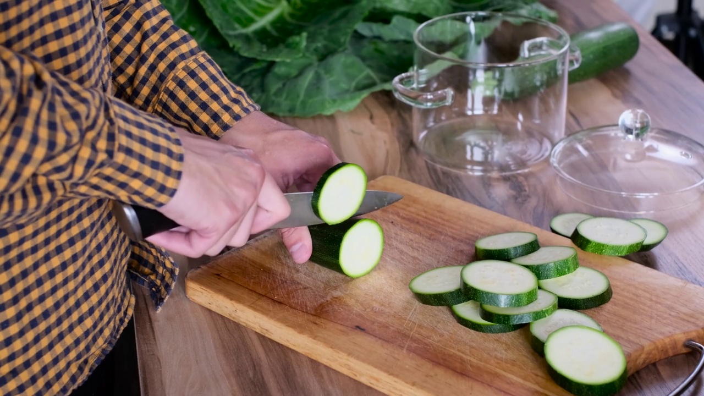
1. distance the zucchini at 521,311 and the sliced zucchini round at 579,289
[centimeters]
7.7 centimeters or so.
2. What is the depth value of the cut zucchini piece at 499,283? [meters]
Looks like 1.004 meters.
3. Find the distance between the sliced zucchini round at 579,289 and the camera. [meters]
1.025 meters from the camera.
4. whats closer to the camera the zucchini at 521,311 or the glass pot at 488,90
The zucchini is closer to the camera.
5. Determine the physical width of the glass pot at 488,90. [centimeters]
Just about 19.8 centimeters.
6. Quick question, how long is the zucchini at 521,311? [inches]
2.6 inches or so.
